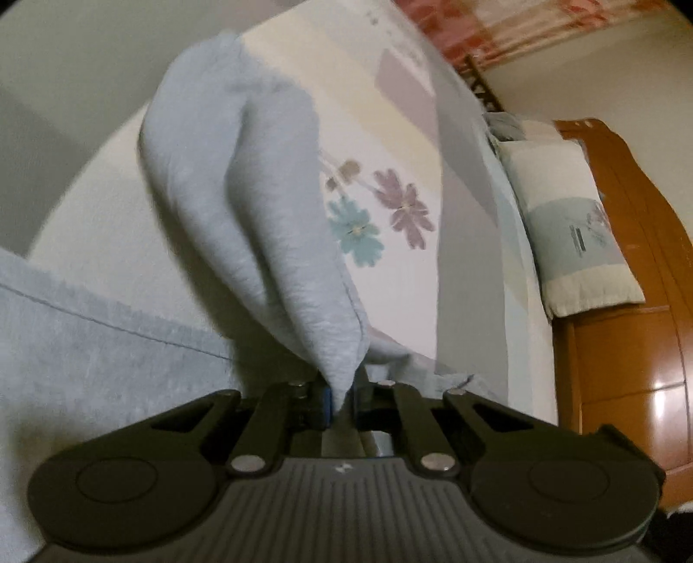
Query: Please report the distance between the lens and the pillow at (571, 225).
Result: 77.4cm.
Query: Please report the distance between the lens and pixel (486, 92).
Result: 140.1cm.
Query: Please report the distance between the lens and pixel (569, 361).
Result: 78.5cm.
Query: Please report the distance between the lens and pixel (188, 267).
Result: 16.6cm.
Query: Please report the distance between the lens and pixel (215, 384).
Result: 15.8cm.
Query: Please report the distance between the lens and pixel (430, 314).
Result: 34.5cm.
